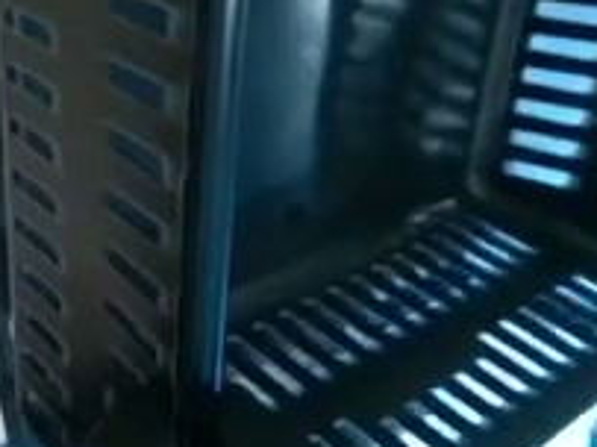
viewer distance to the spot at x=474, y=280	25.0 cm
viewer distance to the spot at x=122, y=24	10.7 cm
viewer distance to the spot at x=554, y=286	25.5 cm
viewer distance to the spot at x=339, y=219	25.1 cm
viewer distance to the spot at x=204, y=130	10.0 cm
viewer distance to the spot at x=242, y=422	9.5 cm
